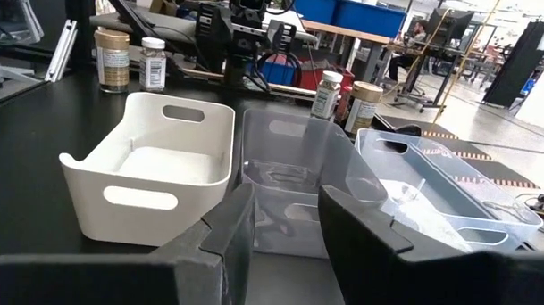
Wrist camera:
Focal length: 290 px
(1) The white bin at (147, 183) gets reached by a sideways scan starting at the image centre if the scan goes which way, left or right?
Solution: left
(2) If a hook dragged the white bin at (147, 183) horizontally until it reached the nearer side edge of the picture, would it move left or right?
Solution: left
